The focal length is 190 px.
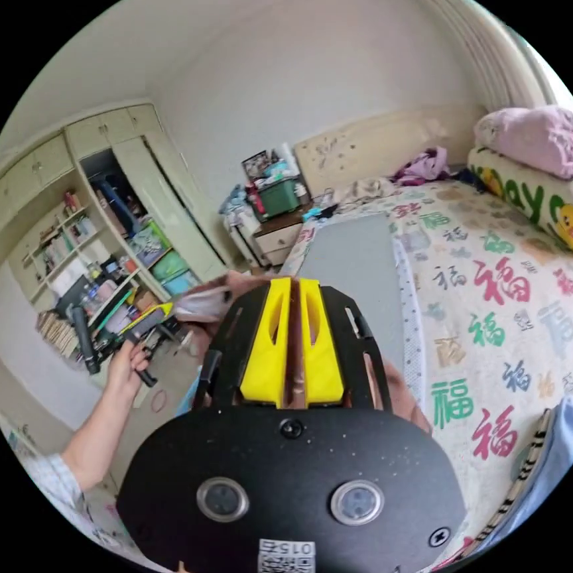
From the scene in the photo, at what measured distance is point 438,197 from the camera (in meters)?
0.931

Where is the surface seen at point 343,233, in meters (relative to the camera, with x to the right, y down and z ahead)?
(0.364, -0.341, 1.125)

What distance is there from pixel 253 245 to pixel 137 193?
1.621m

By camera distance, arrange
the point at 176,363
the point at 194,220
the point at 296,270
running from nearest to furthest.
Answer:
the point at 296,270
the point at 176,363
the point at 194,220

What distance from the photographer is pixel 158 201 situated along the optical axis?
75.64 inches

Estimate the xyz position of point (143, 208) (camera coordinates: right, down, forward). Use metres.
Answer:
(-1.839, -0.979, 1.861)

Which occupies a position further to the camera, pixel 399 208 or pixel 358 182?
pixel 358 182

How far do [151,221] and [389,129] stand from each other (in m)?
2.833

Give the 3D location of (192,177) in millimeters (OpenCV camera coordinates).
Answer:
(-1416, -1610, 2309)

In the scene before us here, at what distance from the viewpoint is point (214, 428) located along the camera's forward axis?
0.044 m

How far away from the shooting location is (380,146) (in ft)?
4.491

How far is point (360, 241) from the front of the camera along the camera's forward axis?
3.156ft

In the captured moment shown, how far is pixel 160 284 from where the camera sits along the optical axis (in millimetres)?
2006

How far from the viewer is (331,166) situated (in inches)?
66.54

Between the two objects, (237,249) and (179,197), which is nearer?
(179,197)

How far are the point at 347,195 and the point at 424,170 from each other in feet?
2.454

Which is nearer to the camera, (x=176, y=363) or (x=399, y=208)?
(x=399, y=208)

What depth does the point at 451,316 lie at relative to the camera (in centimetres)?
42.2

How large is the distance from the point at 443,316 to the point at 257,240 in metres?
1.830

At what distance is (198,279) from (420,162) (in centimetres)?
289.5

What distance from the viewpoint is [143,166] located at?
168.1cm

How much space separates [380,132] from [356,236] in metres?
1.313

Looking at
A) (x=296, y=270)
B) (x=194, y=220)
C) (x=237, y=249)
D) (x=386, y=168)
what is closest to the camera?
(x=296, y=270)
